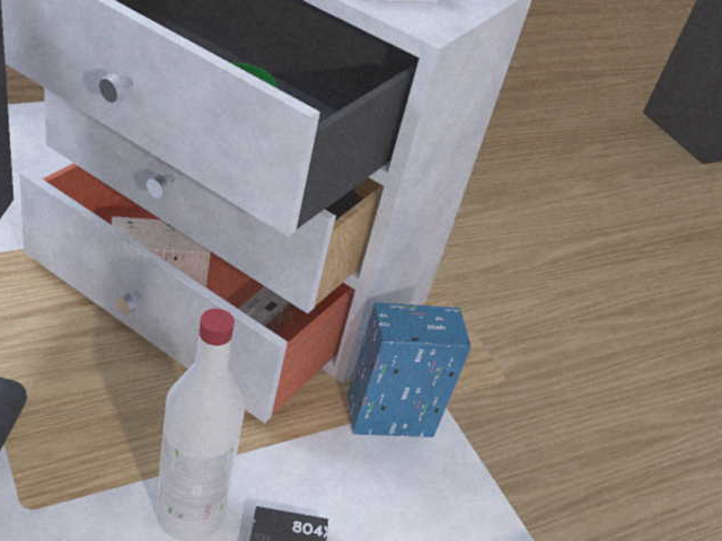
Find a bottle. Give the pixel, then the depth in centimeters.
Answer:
[201,436], 83.8 centimeters

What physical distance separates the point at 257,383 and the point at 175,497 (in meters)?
0.18

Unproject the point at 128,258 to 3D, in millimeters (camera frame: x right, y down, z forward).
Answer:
(-279, -14, 1067)

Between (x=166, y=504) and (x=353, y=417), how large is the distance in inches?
10.70

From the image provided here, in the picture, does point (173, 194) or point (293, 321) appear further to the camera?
point (293, 321)

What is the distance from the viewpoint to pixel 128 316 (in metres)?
1.13

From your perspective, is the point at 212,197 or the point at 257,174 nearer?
the point at 257,174

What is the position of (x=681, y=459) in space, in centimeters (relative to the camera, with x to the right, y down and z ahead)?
(71.7, 42.3, 205.6)

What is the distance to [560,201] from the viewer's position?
2.73 metres

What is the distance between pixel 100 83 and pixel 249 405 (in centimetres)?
42.0

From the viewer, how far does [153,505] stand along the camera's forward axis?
98.0cm

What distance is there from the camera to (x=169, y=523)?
0.94 meters

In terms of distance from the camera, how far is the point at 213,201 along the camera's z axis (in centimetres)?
99.9

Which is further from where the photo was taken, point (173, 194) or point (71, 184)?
point (71, 184)

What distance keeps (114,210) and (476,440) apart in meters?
1.02

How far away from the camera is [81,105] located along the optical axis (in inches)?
36.51

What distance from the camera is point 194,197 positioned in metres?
1.01

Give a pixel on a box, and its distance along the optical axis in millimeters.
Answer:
(406, 370), 1039 millimeters

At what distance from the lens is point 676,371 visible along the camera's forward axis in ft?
7.45
